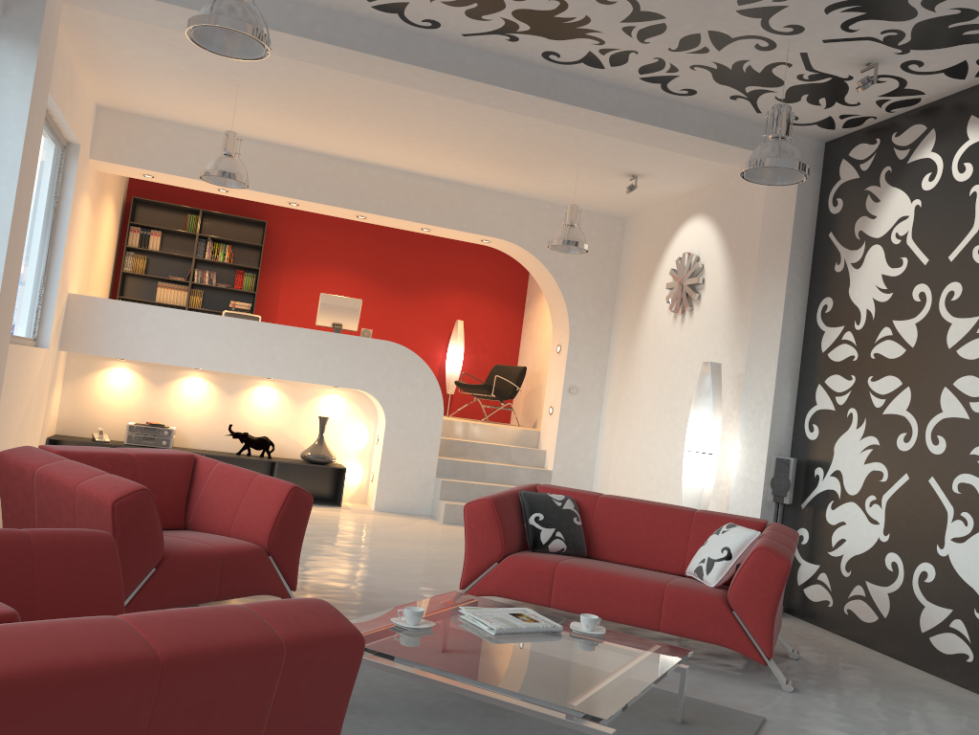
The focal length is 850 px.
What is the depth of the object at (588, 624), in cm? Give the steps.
Edges: (570, 624), (606, 630)
True span ≈ 15.6 cm
Span in pixels = sqrt((606 - 570)^2 + (630 - 624)^2) = 36 px
Depth = focal length * true span / span in pixels = 850 * 15.6 / 36 = 368.3 cm
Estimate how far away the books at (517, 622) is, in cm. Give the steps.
Edges: (464, 620), (555, 621)
True span ≈ 38.2 cm
Span in pixels = sqrt((555 - 464)^2 + (621 - 620)^2) = 91 px
Depth = focal length * true span / span in pixels = 850 * 38.2 / 91 = 356.8 cm
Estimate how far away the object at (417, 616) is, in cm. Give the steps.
Edges: (391, 622), (434, 622)
True span ≈ 16.7 cm
Span in pixels = 434 - 391 = 43 px
Depth = focal length * true span / span in pixels = 850 * 16.7 / 43 = 330.1 cm
